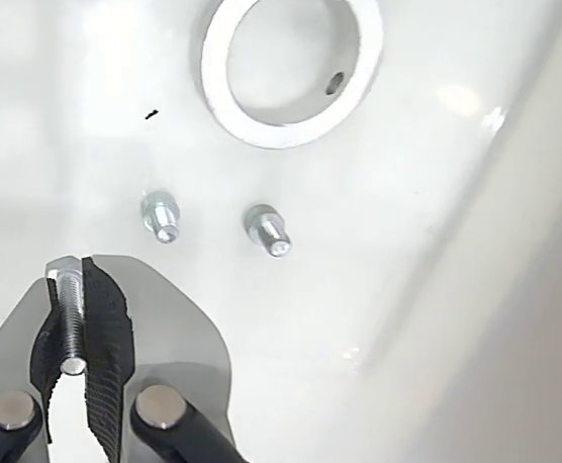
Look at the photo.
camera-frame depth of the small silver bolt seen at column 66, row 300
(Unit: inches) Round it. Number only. 4
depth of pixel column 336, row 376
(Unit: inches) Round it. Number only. 9
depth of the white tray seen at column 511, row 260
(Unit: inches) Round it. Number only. 9
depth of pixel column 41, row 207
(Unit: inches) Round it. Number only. 6
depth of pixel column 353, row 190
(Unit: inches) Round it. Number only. 7
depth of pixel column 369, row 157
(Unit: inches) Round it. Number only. 7
